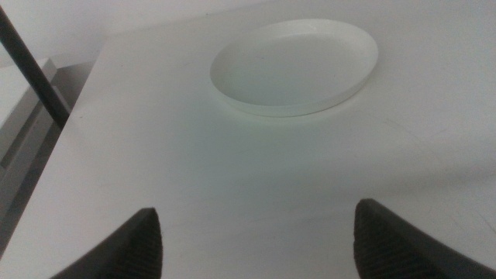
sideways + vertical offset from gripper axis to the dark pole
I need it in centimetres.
left: 24.4cm, then up: 3.6cm

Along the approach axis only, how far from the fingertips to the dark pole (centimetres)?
27.2cm

